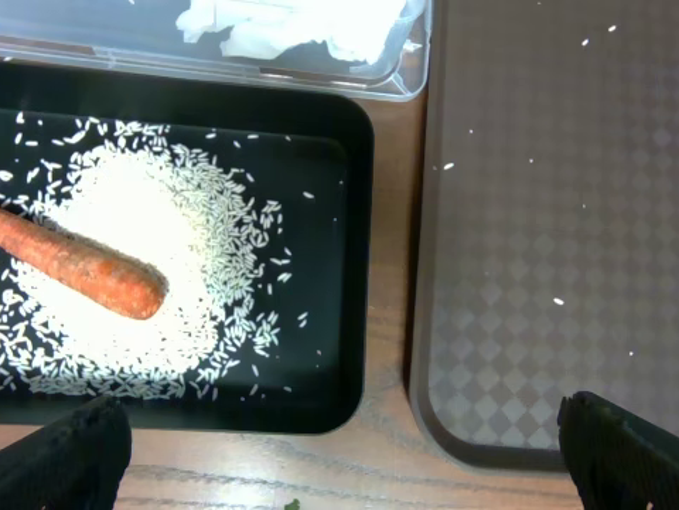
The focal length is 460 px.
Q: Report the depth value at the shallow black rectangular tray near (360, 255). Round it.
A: 11 inches.
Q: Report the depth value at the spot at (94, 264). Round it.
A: 10 inches.
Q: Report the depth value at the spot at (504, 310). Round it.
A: 12 inches.
